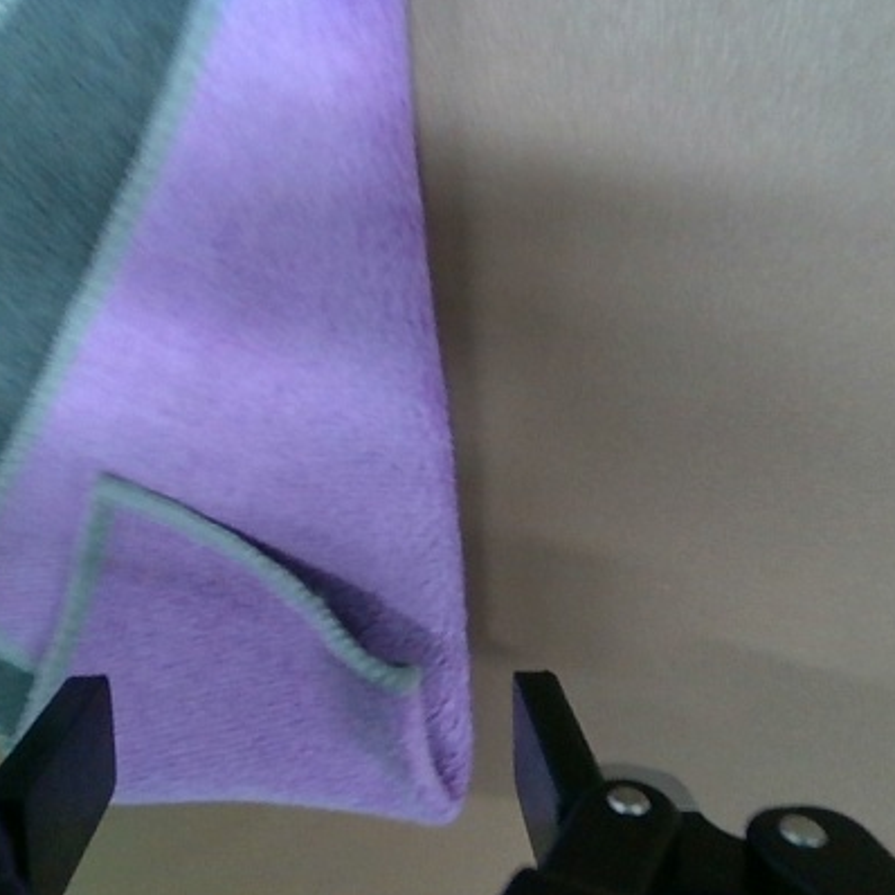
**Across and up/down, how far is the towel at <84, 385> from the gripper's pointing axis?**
left by 55 millimeters and up by 55 millimeters

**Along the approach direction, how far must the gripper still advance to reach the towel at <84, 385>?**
42 millimeters

